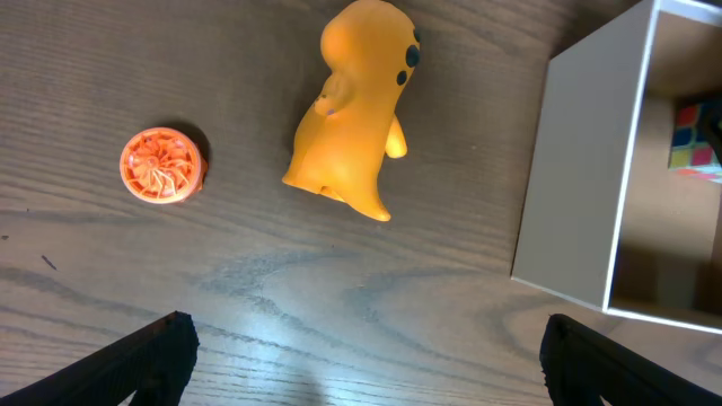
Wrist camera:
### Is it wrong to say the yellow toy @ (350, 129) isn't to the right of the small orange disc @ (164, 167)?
Yes

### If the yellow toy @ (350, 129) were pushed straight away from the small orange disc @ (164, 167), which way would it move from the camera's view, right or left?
Right

